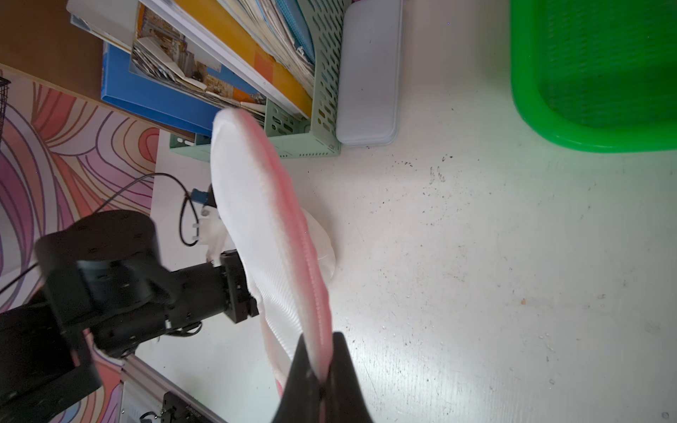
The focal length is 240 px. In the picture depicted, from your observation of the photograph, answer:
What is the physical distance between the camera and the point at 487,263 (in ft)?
0.978

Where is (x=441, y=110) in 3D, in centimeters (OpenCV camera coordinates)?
(13.9, -13.0, 33.2)

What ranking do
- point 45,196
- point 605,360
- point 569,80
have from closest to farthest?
point 605,360
point 569,80
point 45,196

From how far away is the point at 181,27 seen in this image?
211mm

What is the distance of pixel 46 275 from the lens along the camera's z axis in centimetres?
15.0

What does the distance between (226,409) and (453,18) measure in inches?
28.69

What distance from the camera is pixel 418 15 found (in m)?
0.355

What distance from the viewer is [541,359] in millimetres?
271

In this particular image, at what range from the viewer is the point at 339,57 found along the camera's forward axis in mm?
376

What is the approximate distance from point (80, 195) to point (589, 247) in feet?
2.991

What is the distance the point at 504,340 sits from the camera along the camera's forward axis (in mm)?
286

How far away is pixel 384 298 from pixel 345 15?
405 mm

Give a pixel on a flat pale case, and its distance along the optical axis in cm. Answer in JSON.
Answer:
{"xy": [366, 72], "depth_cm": 34.8}

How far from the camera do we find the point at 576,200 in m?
0.269

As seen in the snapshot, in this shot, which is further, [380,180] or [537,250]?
[380,180]

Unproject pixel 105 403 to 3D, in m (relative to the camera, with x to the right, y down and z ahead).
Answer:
(-0.606, 0.466, 0.585)

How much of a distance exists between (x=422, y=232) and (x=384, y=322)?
130 millimetres
